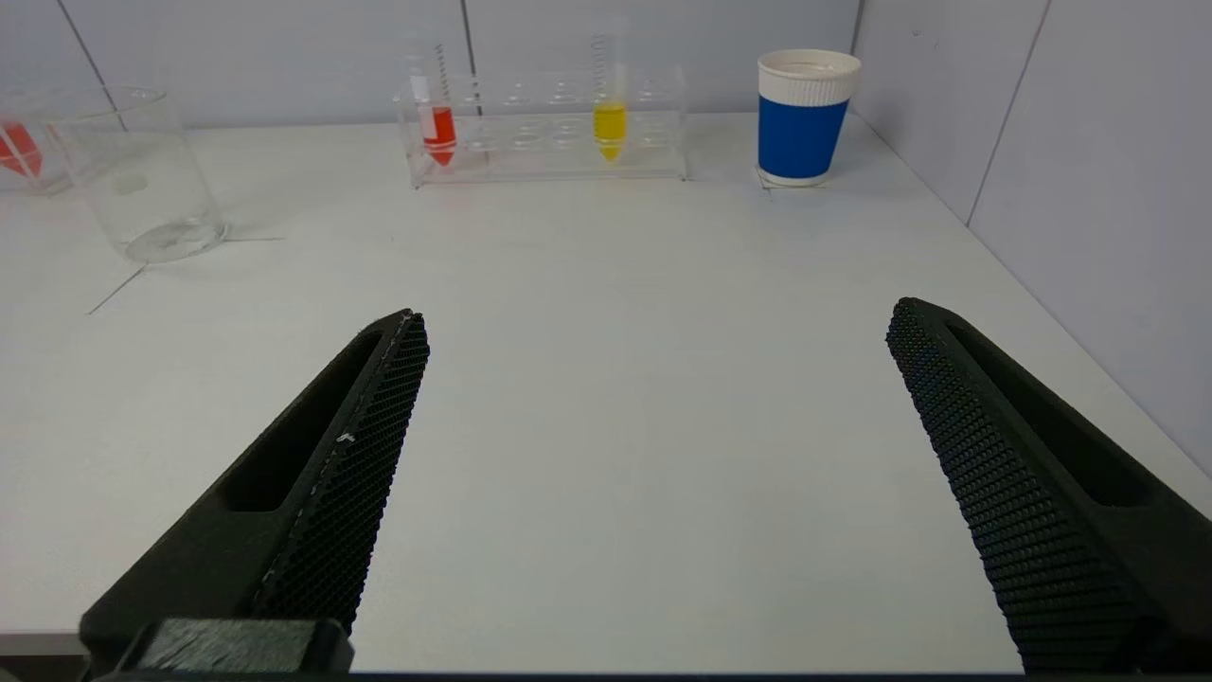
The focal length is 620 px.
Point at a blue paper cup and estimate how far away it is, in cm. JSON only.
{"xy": [806, 77], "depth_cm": 44.3}
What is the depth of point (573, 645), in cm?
21.5
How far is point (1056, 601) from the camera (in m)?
0.075
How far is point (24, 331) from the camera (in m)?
0.379
